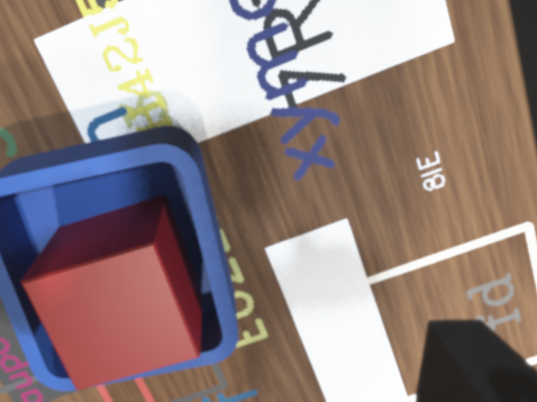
Question: Could you work out the full three-part move from my fingertips to point <206, 35> (cm)? Count right and down and forward as positive.
Answer: 1, -5, 15

Question: Move the jaws to point at point <502, 104>: how far each way (cm)? Count right and down as positive.
Answer: 14, -2

Question: From the wrist camera, does the cube seen at <118, 293> show up left or right of the gripper?
Answer: left

